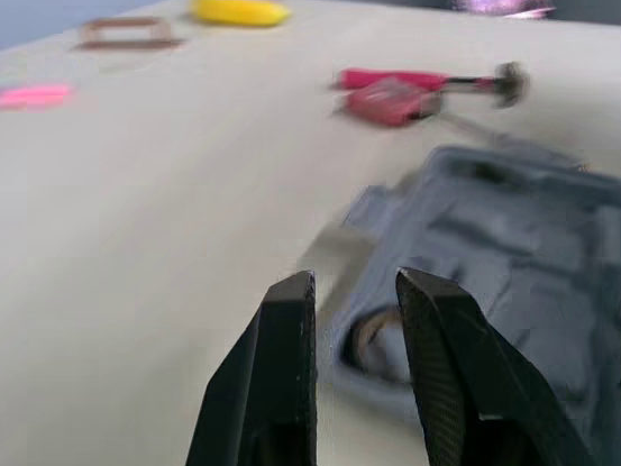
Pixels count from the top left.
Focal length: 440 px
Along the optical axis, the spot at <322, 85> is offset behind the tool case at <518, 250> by 0.208 m.
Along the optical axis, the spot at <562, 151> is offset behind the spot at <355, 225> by 0.088 m.
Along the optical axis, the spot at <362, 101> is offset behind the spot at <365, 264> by 0.147 m.
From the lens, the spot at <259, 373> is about 0.064 m away.
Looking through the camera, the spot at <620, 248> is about 0.216 m away.
